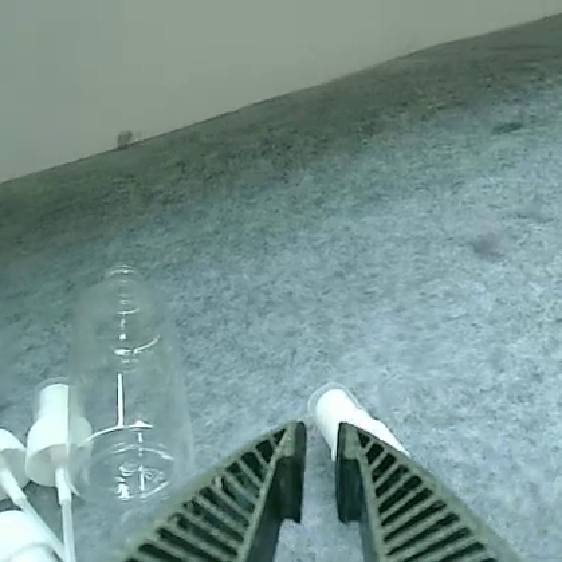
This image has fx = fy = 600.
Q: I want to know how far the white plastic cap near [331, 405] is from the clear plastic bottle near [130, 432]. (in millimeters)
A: Best guess: 86 millimeters.
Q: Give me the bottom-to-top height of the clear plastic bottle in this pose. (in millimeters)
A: I'd say 16 millimeters.
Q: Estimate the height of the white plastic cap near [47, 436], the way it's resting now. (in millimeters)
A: It's 21 millimeters tall.
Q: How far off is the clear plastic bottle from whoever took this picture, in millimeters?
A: Roughly 241 millimeters.
